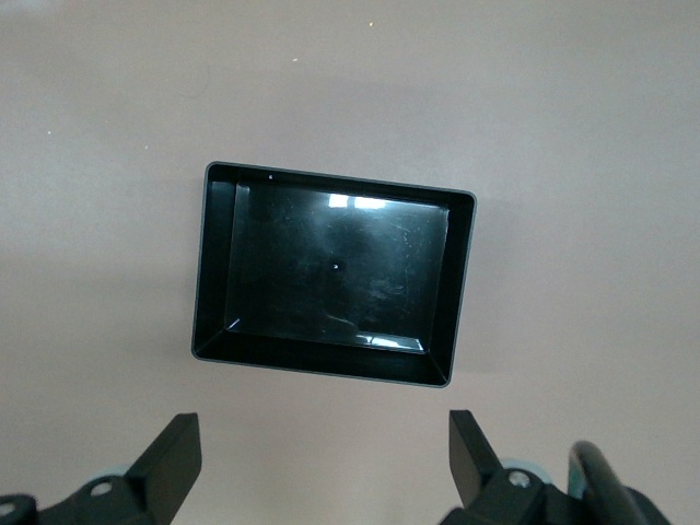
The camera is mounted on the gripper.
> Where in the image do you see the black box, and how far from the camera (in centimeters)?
column 213, row 263, 54.1cm
